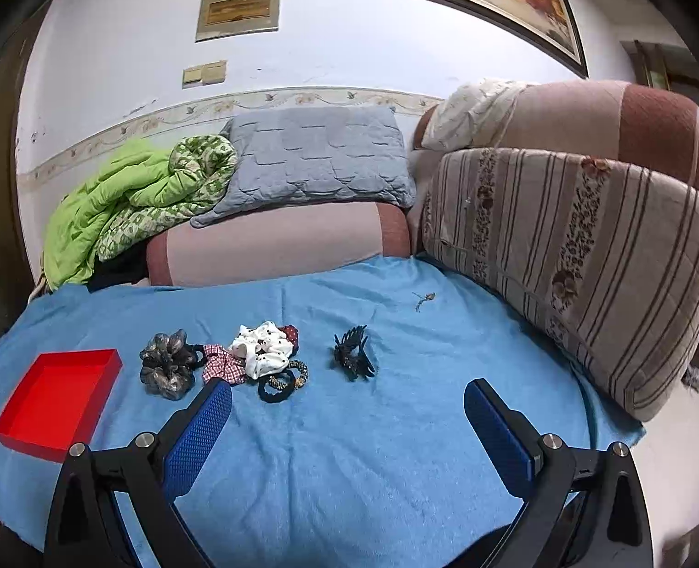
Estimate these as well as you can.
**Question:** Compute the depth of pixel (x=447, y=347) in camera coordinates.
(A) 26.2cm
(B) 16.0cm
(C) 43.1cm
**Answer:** (C)

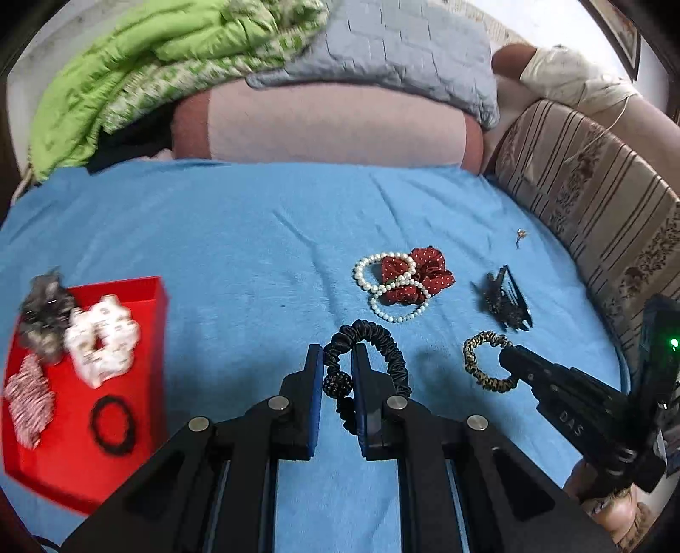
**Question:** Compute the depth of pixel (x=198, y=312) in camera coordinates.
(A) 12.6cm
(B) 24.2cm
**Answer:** (B)

